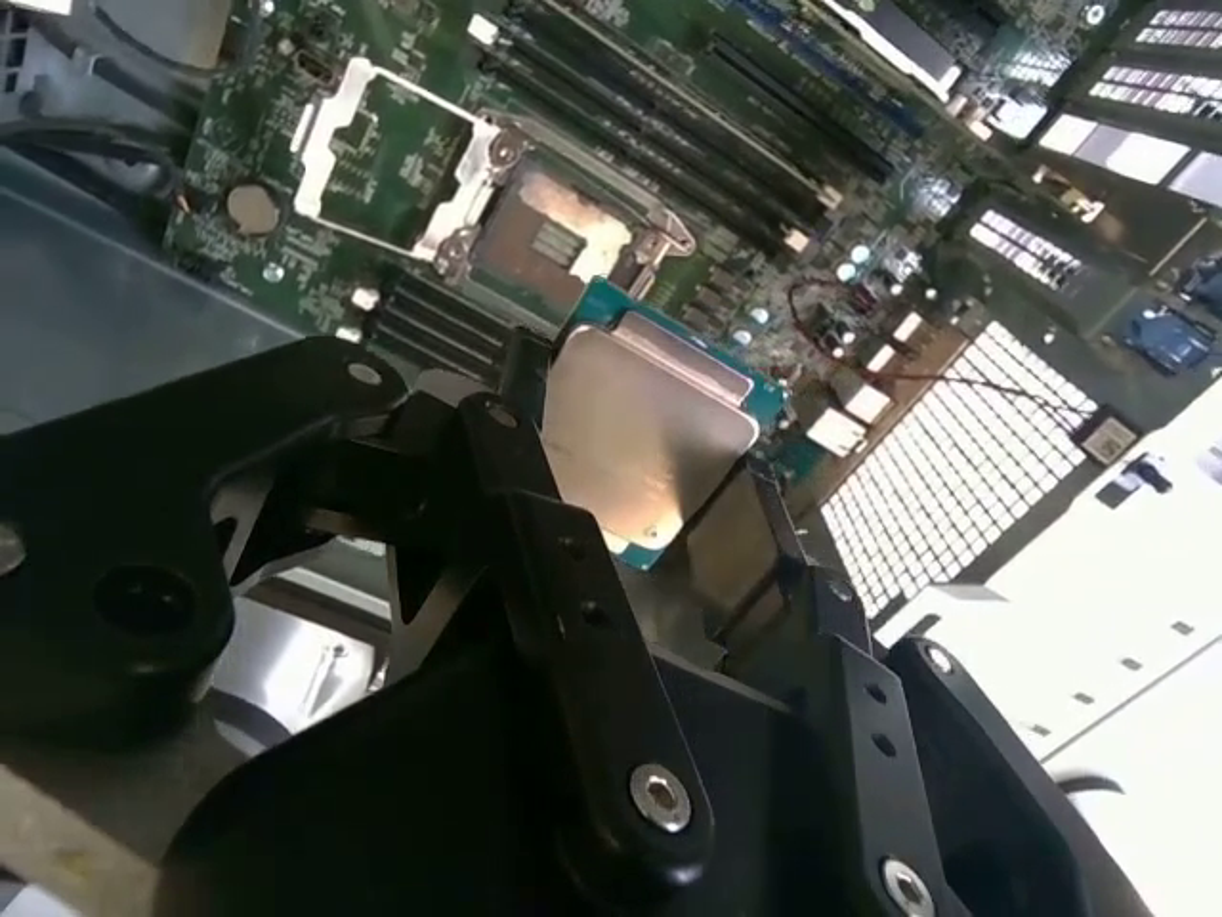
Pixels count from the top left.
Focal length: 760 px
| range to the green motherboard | 29.7 cm |
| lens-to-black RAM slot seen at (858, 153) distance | 30.2 cm |
